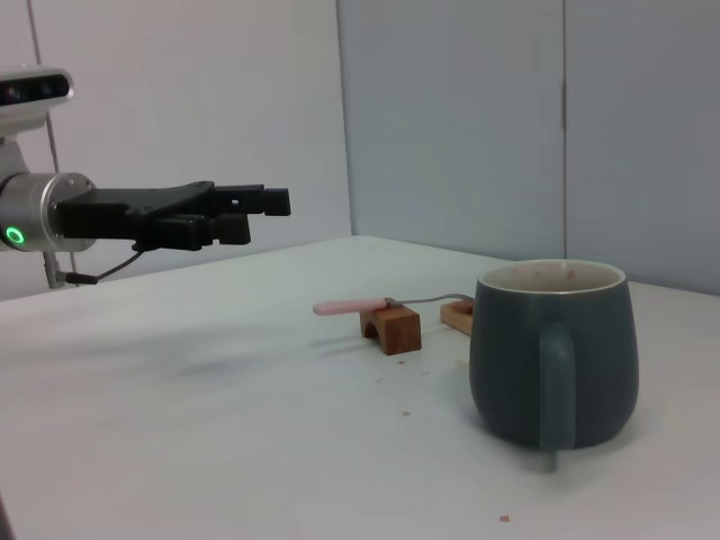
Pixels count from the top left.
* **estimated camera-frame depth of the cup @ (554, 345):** 0.33 m
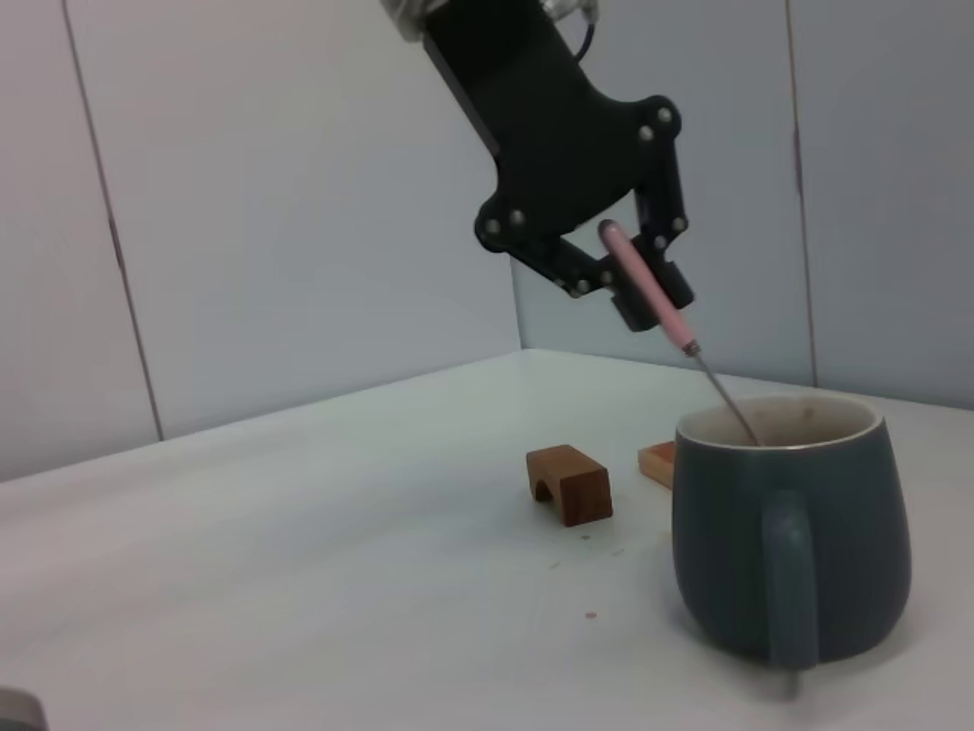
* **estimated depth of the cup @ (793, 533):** 0.32 m
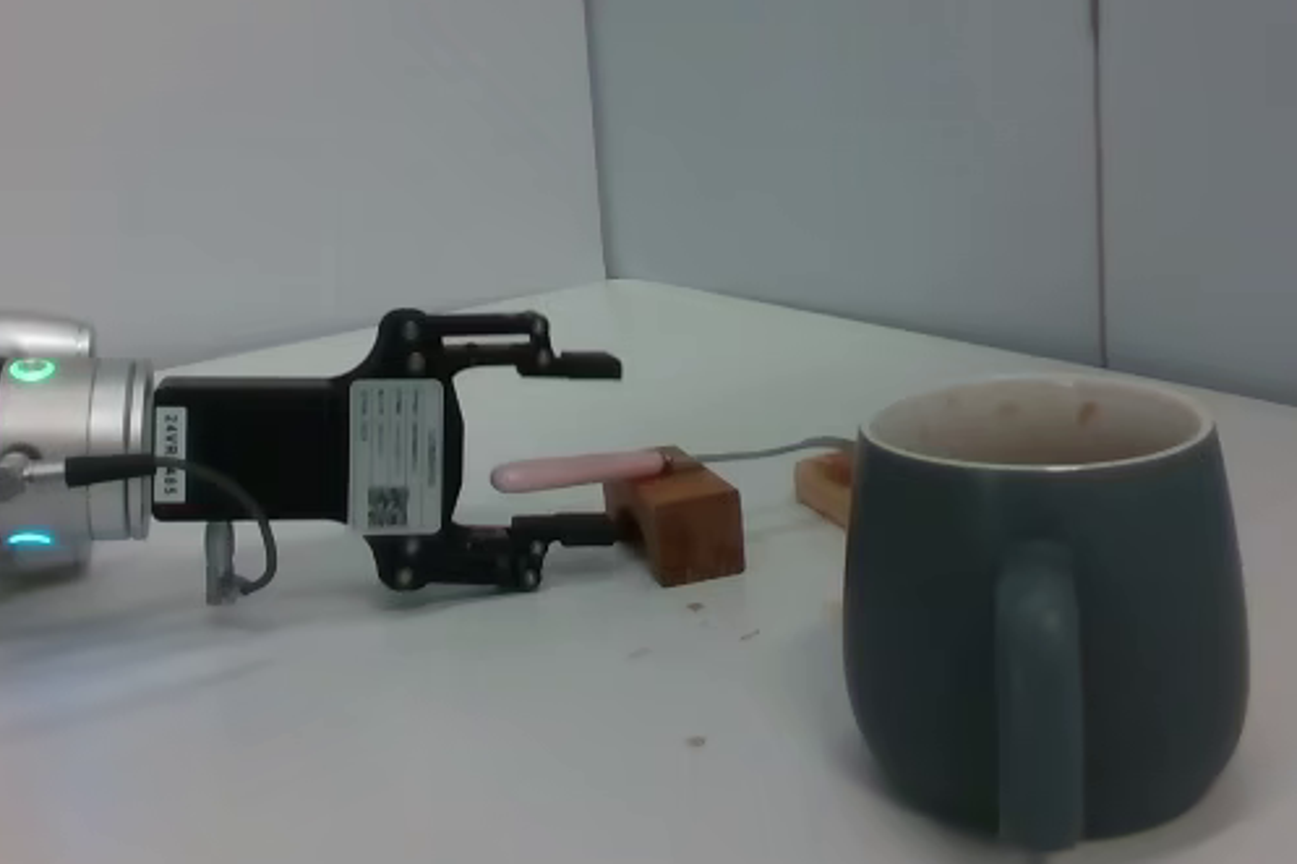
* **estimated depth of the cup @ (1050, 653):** 0.31 m
